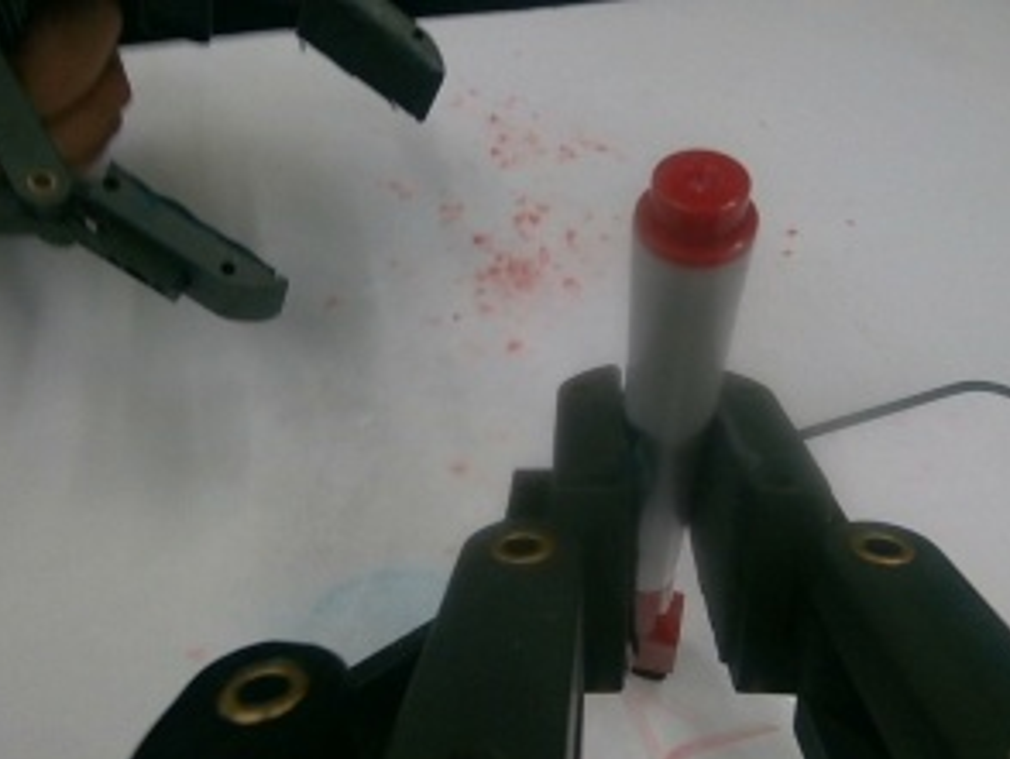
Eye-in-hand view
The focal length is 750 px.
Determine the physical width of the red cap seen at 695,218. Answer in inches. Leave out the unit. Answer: 0.4
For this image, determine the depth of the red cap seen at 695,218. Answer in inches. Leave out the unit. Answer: 2.7
